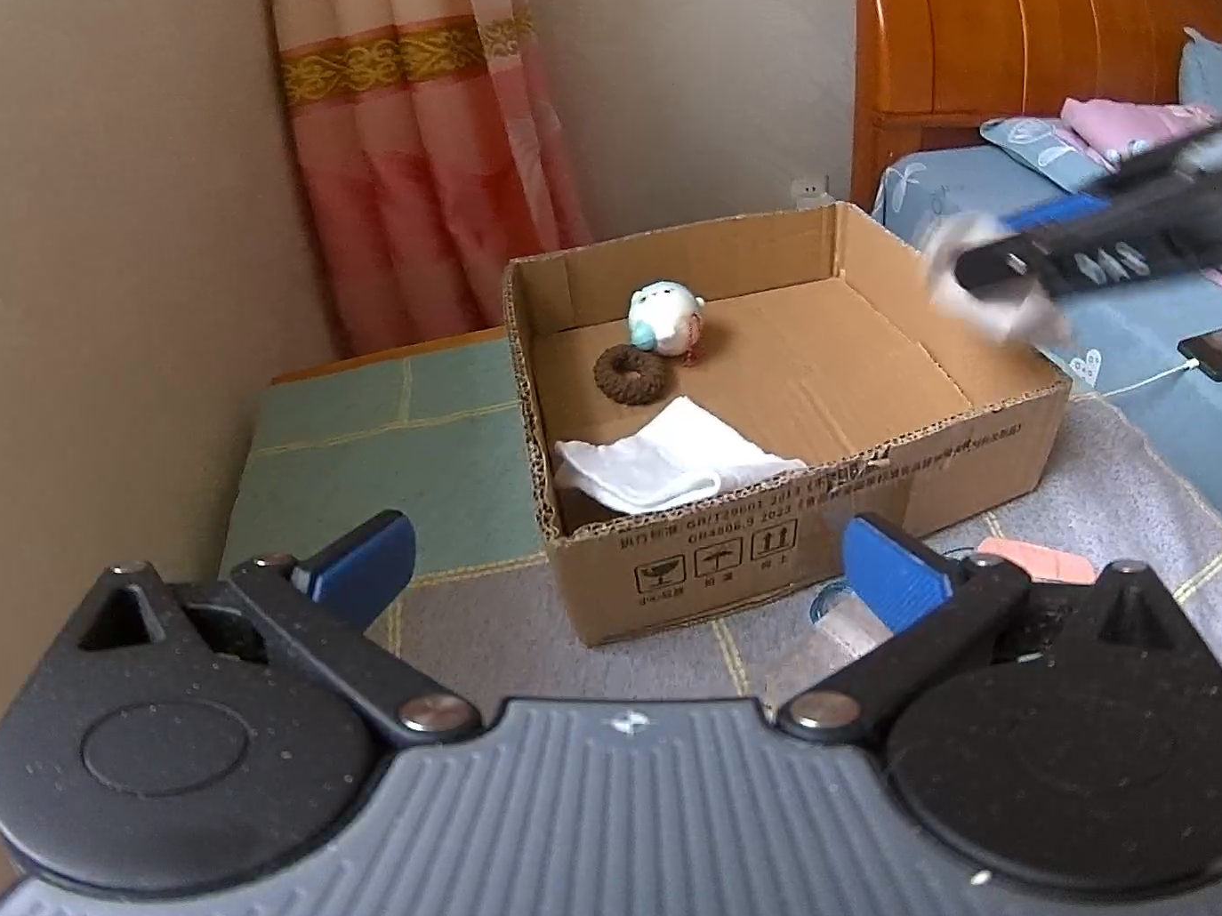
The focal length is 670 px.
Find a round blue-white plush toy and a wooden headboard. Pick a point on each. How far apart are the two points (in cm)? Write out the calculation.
Round blue-white plush toy: pixel (666, 316), depth ≈ 39.4 cm
Wooden headboard: pixel (1020, 4), depth ≈ 100.9 cm
Offset across the image ≈ 102.0 cm
Depth offset = 100.9 - 39.4 = 61.5 cm
Distance = √(offset across the image² + depth offset²) = √(102.0² + 61.5²) = 119.1 cm
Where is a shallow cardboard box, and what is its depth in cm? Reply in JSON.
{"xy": [949, 458], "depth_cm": 26.3}
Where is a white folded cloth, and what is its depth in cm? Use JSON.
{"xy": [673, 462], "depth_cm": 32.1}
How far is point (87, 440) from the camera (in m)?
0.235
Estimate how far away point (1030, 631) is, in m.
0.080
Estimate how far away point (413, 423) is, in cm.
41.0
